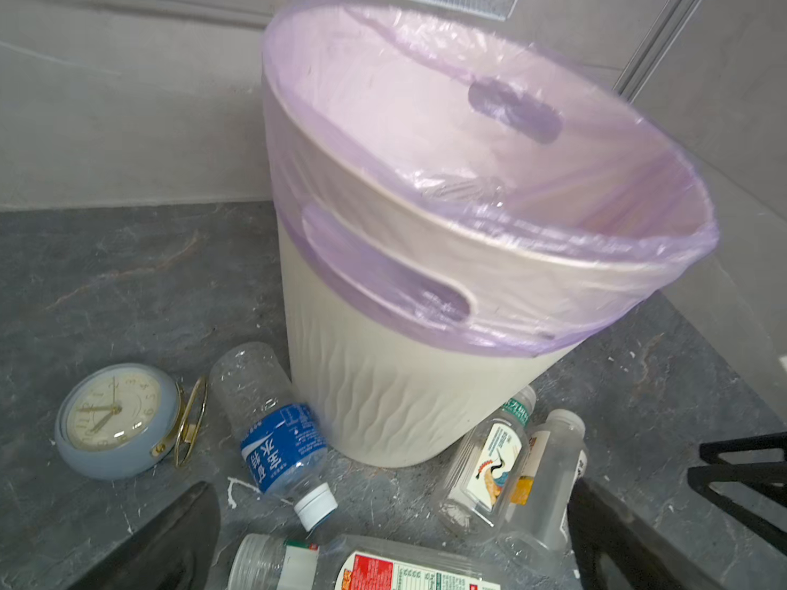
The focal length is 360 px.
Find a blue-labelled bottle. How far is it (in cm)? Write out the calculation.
Pixel: (275, 431)
Edges: (237, 347), (318, 523)
Span in pixels = √((318 - 237)² + (523 - 347)²) = 194 px
Real span ≈ 16.0 cm
Distance from the camera = focal length · real span / span in pixels = 360 · 16.0 / 194 = 29.7 cm
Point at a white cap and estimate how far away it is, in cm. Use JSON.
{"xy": [318, 504], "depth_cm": 29.0}
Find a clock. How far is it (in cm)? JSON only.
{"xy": [123, 417], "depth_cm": 29.6}
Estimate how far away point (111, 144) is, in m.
0.453
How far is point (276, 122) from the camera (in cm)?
15.7
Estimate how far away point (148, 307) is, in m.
0.406
